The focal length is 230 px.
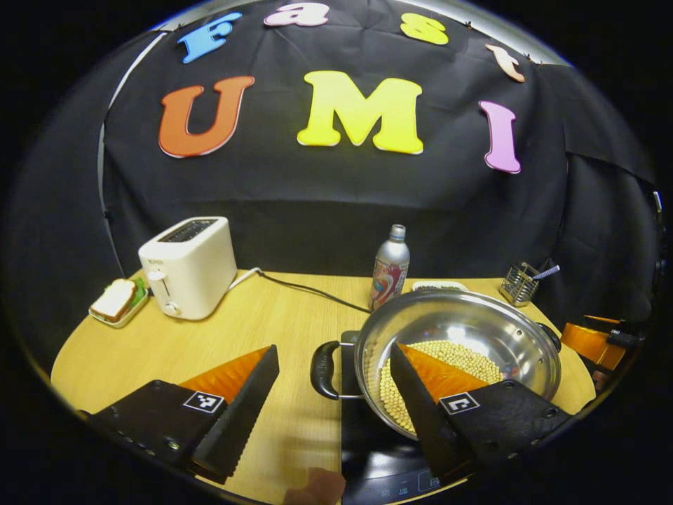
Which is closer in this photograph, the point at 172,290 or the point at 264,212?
the point at 172,290

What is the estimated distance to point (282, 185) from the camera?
0.57 metres

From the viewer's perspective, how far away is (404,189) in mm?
589

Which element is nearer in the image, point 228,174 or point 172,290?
point 172,290

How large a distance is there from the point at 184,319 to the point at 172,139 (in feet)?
1.89

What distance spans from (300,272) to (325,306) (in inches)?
10.22

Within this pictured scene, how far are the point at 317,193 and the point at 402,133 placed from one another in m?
0.31

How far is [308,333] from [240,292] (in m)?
0.19

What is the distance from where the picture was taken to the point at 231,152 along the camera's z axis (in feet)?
1.67

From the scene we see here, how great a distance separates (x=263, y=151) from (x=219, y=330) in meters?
0.50

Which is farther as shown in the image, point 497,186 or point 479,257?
point 479,257

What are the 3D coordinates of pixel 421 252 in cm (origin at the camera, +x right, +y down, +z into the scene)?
(26.7, 0.0, 66.8)

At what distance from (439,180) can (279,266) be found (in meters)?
0.56

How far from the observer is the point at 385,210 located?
60.7cm

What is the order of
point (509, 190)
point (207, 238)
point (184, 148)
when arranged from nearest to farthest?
point (207, 238)
point (184, 148)
point (509, 190)

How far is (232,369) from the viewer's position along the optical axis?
0.10 meters

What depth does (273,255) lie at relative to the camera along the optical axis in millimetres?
644

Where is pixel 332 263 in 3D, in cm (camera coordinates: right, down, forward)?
(-1.1, 3.6, 66.2)

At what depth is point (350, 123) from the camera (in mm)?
509

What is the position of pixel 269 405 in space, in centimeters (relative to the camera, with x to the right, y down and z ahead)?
(-8.6, 21.8, 21.3)

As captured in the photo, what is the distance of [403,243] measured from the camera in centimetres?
36.9

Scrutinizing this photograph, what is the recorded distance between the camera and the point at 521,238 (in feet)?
1.97

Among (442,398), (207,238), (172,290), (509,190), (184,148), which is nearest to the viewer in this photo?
(442,398)
